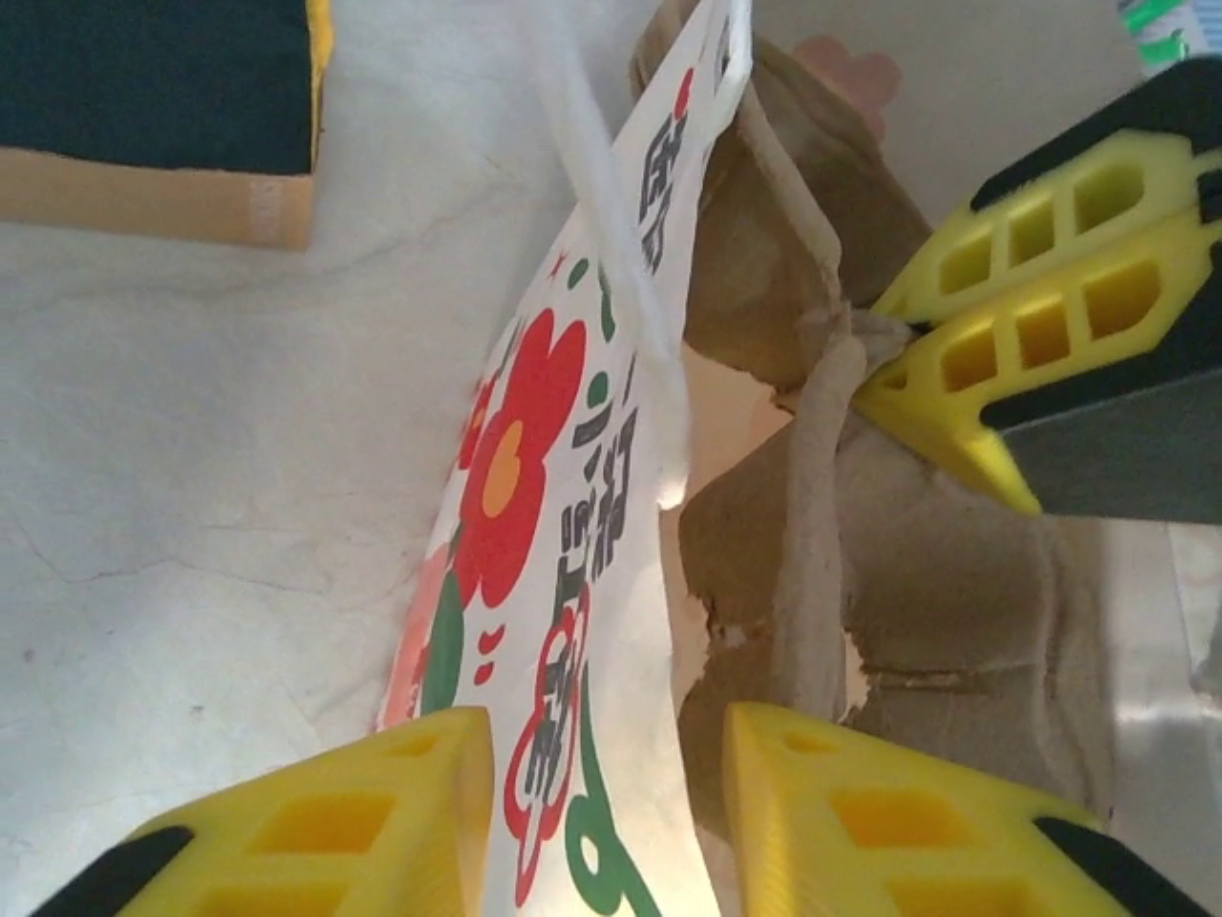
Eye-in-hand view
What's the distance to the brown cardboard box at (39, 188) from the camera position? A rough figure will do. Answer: Approx. 0.29 meters
